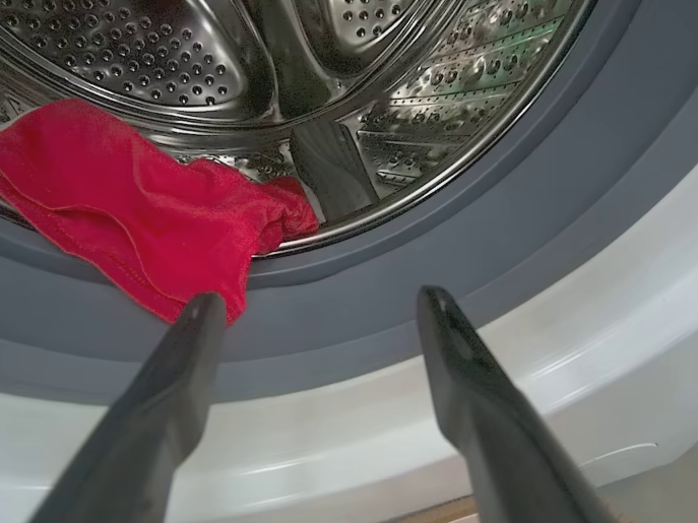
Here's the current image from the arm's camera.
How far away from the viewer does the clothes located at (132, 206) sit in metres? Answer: Roughly 0.209 m.
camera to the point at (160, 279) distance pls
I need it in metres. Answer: Roughly 0.200 m.
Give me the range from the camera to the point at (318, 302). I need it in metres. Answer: Roughly 0.214 m.
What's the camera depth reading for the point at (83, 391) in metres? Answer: Roughly 0.173 m.
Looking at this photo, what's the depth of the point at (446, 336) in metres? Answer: Roughly 0.089 m.
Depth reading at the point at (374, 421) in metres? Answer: Roughly 0.250 m.
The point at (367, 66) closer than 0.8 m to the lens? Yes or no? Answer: Yes.
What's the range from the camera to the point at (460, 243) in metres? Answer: Roughly 0.211 m.
